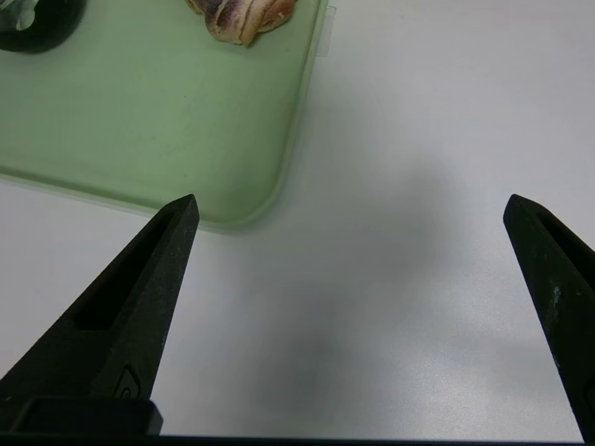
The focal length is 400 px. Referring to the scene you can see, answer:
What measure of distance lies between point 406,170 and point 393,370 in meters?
0.104

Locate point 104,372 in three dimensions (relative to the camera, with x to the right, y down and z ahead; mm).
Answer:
(-32, 25, 67)

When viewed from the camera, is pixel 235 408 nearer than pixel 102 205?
Yes

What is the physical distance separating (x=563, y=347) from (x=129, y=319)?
0.089 metres

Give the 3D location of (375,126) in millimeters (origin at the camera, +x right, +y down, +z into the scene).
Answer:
(43, -53, 219)

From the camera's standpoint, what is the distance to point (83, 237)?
0.806 feet

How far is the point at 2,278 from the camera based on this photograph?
0.253 m

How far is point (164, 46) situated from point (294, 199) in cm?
12.6

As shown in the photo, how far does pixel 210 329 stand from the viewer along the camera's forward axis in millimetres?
224

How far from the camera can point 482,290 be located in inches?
7.81

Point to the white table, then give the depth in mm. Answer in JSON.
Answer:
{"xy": [472, 124], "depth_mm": 209}

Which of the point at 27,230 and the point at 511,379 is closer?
the point at 511,379

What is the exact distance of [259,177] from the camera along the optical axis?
8.95 inches

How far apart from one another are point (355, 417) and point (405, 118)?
0.525ft

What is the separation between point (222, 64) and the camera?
0.784ft

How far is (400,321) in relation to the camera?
205mm

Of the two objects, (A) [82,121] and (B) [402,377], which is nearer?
(B) [402,377]

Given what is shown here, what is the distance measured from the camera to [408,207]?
210 millimetres
